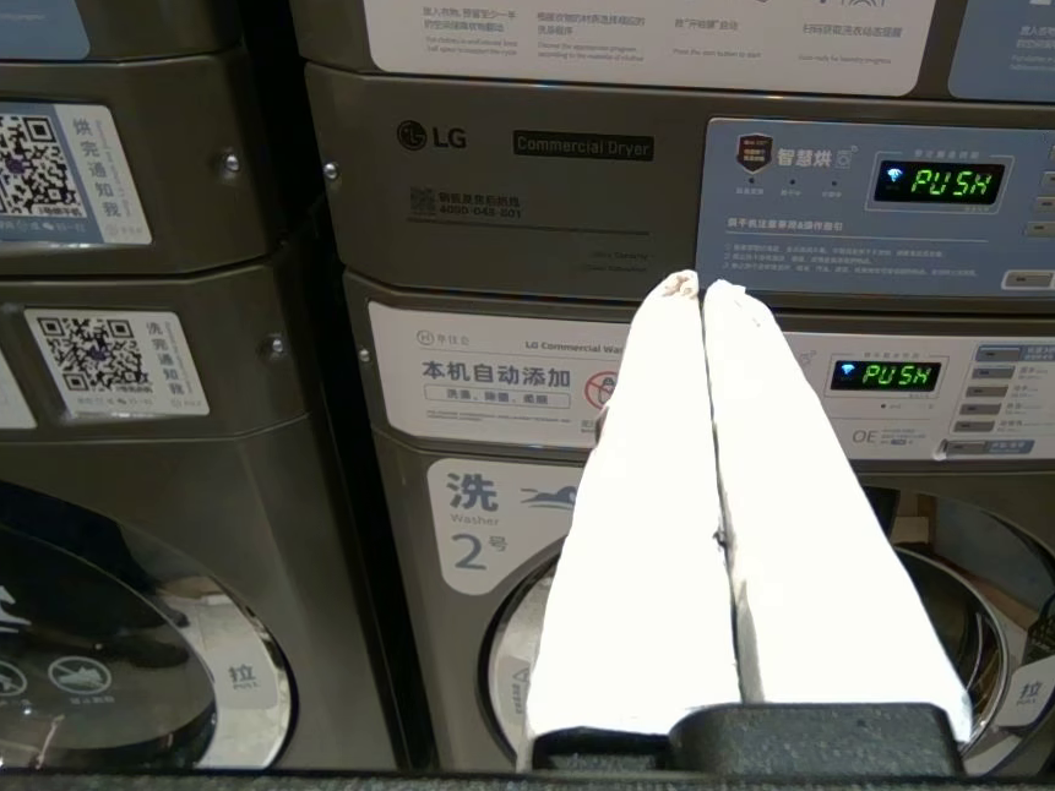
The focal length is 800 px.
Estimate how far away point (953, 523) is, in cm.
62.0
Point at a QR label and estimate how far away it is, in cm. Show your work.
Location: (117, 352)
Endpoints: (47, 363), (194, 363)
Span in the image = 194 - 47 = 147 px
True span ≈ 9.8 cm
Depth = focal length * true span / span in the image = 800 * 9.8 / 147 = 53.3 cm
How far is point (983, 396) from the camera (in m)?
0.537
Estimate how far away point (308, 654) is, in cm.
73.2
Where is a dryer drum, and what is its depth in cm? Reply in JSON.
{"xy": [45, 639], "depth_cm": 72.0}
